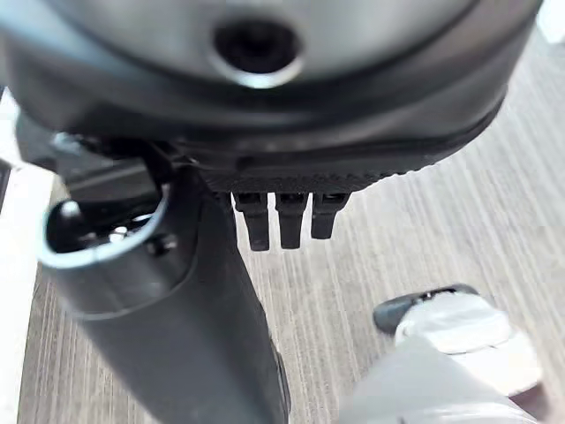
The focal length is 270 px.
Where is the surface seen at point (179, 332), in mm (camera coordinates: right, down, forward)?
(-25, 27, 64)

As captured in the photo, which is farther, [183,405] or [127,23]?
[183,405]

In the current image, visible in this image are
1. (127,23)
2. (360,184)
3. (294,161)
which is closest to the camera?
(127,23)

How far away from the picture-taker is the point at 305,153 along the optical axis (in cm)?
6.7

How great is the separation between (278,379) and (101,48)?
10.7 centimetres

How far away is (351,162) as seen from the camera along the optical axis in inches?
2.91

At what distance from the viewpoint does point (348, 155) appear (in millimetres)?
71

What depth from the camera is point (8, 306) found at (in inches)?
26.39

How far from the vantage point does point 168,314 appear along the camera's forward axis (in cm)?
6.1

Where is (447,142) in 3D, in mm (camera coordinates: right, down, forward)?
(43, -21, 70)

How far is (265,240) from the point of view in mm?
167

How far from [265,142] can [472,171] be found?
681mm

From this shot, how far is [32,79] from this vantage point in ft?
0.143

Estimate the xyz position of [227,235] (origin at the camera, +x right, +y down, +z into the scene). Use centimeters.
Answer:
(-1.5, 0.4, 7.3)

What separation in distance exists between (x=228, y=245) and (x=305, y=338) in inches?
21.69

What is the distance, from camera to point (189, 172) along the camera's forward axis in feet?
0.213

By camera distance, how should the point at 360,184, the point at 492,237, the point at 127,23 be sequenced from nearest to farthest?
the point at 127,23, the point at 360,184, the point at 492,237

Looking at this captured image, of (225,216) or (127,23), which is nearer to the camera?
(127,23)

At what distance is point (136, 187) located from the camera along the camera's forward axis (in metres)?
0.056

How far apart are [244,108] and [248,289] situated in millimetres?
53

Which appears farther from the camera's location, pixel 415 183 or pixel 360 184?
pixel 415 183

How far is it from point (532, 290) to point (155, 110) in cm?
68.6

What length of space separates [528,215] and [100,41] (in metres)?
0.728
